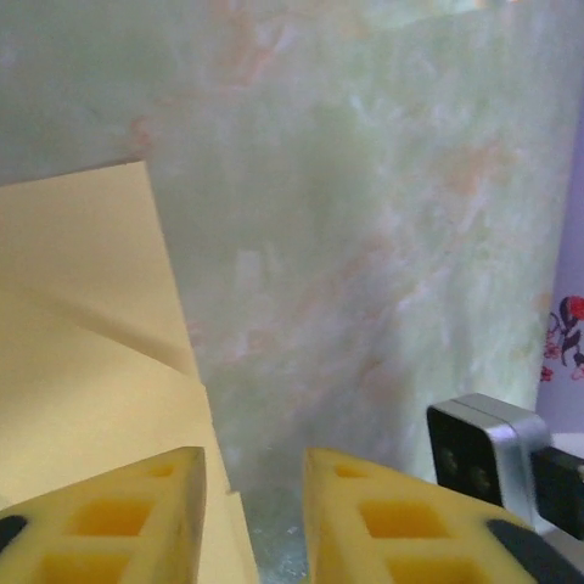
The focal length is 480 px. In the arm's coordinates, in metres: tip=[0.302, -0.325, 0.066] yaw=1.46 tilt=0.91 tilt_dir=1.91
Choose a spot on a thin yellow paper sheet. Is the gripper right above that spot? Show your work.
Thin yellow paper sheet: at (27, 398)
Going straight down, the gripper lands at: (112, 380)
Gap right in the picture ≈ -0.022 m
Gap up in the picture ≈ 0.002 m
Picture right, in the arm's axes = (cos(yaw), sin(yaw)) = (cos(1.46), sin(1.46)) = (0.111, 0.994)
Picture up, in the arm's axes = (-sin(yaw), cos(yaw)) = (-0.994, 0.111)
Move = gap right × picture right + gap up × picture up = -0.022 × (0.111, 0.994) + 0.002 × (-0.994, 0.111) = (-0.004, -0.022) m
New position = tip + move = (0.302, -0.325) + (-0.004, -0.022) = (0.298, -0.347) m
Distance to move = √((-0.004)² + (-0.022)²) = 0.022 m
Lined up (within 0.02 m)? 0.022 ≥ 0.02, so no
